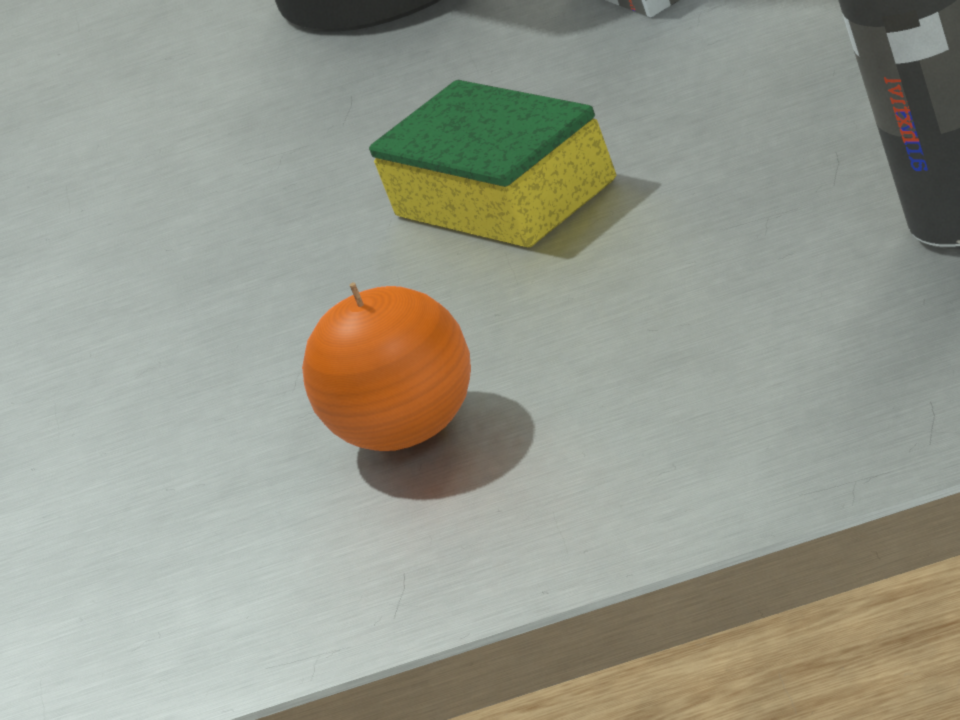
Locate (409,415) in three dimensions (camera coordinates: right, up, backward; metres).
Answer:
(-0.028, -0.022, -1.358)

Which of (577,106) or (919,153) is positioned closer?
(919,153)

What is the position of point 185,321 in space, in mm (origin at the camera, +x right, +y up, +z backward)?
(-132, 17, -1541)

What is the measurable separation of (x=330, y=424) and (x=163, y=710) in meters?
0.146

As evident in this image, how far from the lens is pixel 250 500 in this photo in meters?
1.396

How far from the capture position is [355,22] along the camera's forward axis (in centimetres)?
173.4

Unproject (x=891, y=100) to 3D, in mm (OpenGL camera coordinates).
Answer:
(161, 102, -1344)

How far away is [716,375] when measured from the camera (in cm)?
135.9

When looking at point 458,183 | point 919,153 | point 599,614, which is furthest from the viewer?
point 458,183

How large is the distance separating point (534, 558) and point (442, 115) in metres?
0.310

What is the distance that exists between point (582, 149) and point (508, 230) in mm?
49

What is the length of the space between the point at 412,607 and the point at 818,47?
15.73 inches

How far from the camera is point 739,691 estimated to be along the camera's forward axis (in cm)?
255.4

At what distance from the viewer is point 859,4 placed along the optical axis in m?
1.324

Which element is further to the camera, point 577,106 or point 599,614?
point 577,106

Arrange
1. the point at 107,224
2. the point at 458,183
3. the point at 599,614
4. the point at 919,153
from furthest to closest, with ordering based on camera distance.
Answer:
the point at 107,224
the point at 458,183
the point at 919,153
the point at 599,614

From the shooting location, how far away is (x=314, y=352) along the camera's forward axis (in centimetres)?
136.8

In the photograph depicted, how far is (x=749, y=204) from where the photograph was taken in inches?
57.61

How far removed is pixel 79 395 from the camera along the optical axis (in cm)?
151.6

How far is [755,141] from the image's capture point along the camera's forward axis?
1.508m

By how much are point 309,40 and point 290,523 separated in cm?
44.1

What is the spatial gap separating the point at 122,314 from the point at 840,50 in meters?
0.348
